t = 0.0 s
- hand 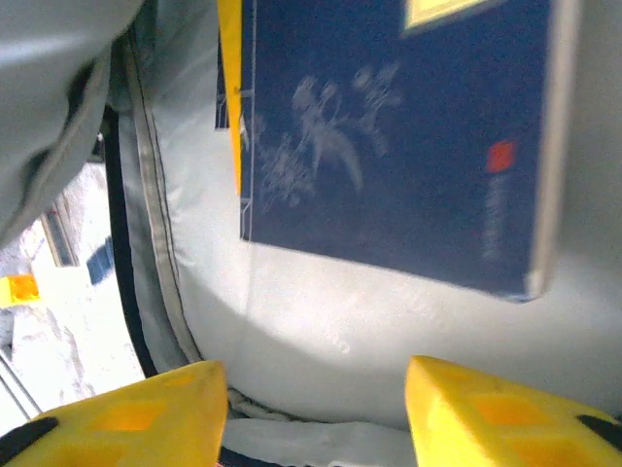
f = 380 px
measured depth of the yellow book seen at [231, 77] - 18.3 centimetres
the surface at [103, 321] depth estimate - 36.7 centimetres
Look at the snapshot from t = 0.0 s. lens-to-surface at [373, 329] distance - 16.8 centimetres
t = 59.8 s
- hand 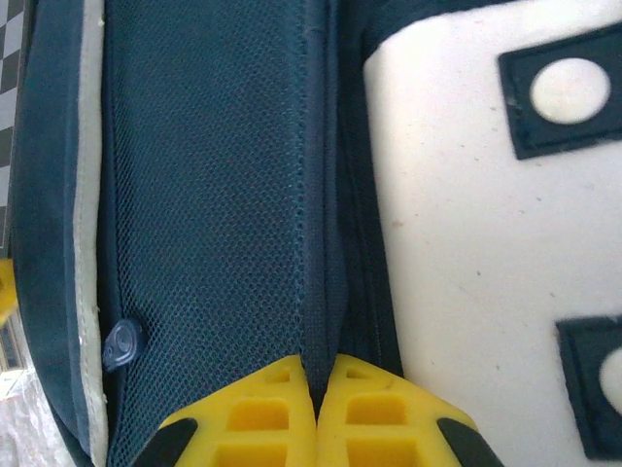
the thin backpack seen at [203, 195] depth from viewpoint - 12.1 centimetres
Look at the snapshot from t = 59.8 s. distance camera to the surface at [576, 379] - 7.5 centimetres
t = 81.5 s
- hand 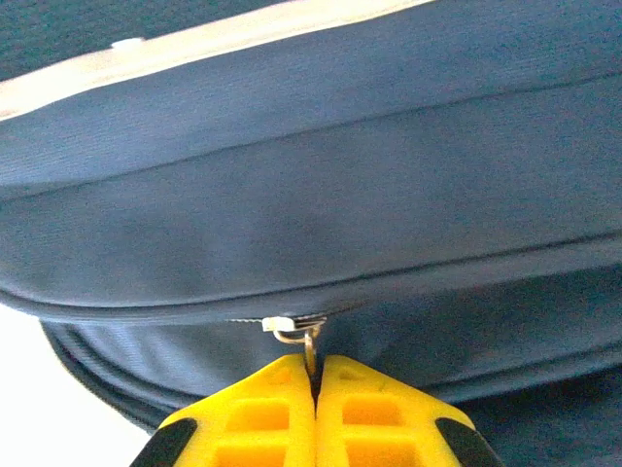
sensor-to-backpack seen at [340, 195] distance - 8.2 centimetres
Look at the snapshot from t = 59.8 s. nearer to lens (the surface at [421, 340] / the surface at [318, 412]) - The surface at [318, 412]
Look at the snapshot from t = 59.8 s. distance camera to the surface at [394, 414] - 7.0 centimetres
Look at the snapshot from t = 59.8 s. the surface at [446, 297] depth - 8.8 centimetres
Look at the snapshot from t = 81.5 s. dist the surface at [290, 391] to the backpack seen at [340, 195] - 4.1 centimetres
